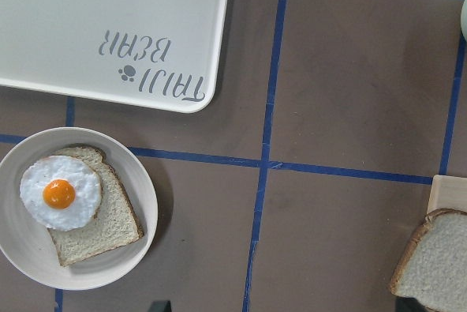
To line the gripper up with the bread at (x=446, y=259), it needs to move 0.236 meters right.
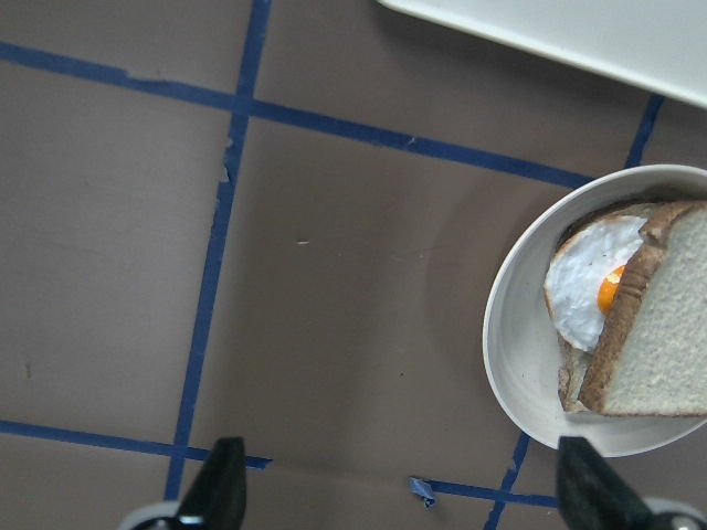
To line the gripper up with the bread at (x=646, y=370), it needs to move 0.164 meters right.
